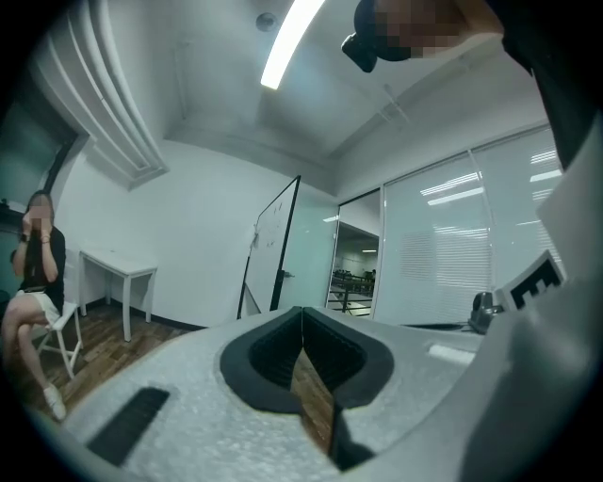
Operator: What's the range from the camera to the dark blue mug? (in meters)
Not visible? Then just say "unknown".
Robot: unknown
Operator: Can you see the whiteboard? Write 1 for yes and 0 for no.
Robot: 1
Operator: the point at (252, 248) or the point at (273, 177) nearer to camera
Robot: point at (252, 248)
